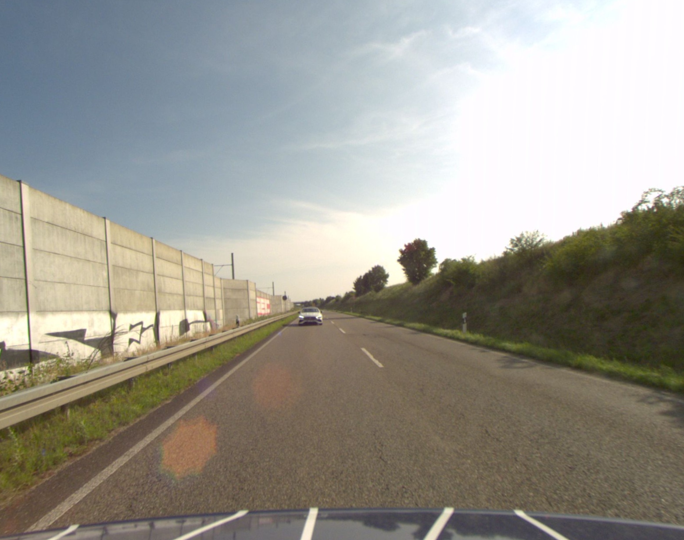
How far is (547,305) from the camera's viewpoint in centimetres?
1772

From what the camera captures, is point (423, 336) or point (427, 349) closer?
point (427, 349)

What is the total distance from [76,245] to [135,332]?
18.7ft

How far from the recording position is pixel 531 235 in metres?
26.4

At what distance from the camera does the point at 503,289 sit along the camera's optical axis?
80.5 ft

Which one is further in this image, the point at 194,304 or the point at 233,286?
the point at 233,286

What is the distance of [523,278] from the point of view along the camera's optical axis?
23867 mm

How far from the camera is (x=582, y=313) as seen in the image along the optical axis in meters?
15.0

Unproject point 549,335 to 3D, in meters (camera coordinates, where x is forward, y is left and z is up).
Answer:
(14.99, -7.50, -2.47)

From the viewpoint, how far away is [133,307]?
18636mm

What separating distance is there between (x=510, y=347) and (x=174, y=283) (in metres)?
20.1

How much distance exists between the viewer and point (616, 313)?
13321 mm

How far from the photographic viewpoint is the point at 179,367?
883 centimetres

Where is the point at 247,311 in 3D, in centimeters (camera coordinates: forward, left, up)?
(4195, 1030, -457)

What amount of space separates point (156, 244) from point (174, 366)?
16130 millimetres

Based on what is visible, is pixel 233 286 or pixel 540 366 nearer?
pixel 540 366

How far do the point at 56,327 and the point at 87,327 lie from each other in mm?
1733

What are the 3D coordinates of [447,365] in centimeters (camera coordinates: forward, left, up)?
(988, -255, -239)

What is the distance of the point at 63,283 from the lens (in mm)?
13504

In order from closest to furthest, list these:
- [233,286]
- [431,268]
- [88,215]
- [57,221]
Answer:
[57,221], [88,215], [233,286], [431,268]

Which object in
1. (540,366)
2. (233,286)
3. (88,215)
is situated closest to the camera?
(540,366)

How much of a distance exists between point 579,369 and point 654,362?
101 inches

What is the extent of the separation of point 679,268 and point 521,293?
9.51 meters
